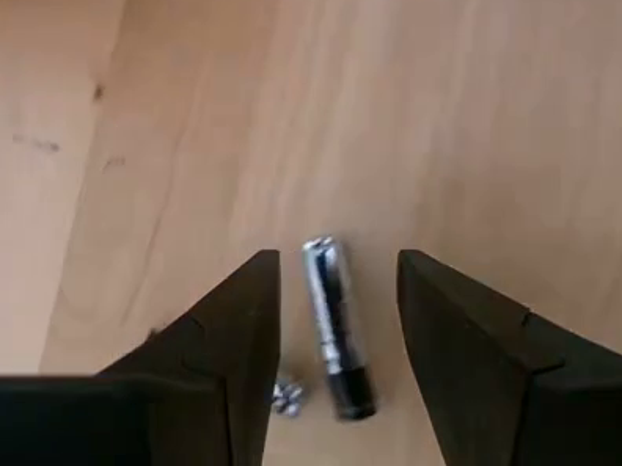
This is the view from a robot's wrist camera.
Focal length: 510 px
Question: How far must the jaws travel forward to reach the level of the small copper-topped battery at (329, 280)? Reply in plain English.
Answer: I'd say 1.4 cm.

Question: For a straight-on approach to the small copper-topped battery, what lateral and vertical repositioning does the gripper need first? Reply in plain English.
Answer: Approximately 0.1 cm left and 0.9 cm down.

